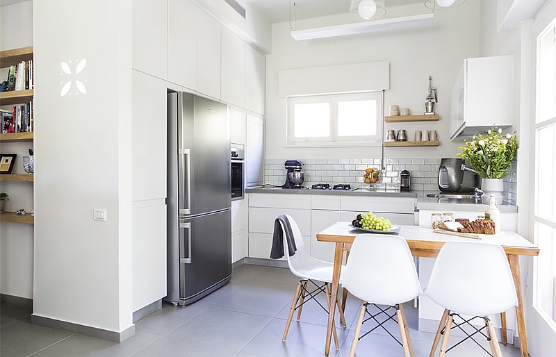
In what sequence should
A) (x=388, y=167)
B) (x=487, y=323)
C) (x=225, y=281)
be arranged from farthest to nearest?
(x=388, y=167) > (x=225, y=281) > (x=487, y=323)

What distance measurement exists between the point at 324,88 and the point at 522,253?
3555 mm

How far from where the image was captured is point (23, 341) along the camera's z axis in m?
2.69

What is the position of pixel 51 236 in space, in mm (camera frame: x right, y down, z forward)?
(-1752, 449, 2965)

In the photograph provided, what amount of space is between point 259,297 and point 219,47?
2.77 meters

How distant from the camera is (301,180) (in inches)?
202

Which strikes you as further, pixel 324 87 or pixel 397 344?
pixel 324 87

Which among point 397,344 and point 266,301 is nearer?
point 397,344

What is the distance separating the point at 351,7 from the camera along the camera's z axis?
2701 millimetres

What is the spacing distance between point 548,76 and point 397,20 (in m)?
2.03

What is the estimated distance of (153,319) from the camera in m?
3.11

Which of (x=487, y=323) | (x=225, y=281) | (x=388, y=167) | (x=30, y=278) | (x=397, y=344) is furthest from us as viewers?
(x=388, y=167)

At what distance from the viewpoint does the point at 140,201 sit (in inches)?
120

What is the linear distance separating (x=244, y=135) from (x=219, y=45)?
1.16 metres

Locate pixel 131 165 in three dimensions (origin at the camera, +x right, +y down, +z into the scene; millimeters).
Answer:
(-1083, -95, 2822)

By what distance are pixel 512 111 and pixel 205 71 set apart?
2.88 metres

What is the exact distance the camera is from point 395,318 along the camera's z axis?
3.11 metres

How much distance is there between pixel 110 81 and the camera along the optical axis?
2.72 meters

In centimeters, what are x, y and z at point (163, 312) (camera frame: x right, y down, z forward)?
(-98, 115, 327)

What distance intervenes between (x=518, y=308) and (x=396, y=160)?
2894 millimetres

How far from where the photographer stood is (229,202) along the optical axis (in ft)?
13.4

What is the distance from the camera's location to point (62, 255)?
292 centimetres

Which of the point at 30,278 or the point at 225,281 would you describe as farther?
the point at 225,281
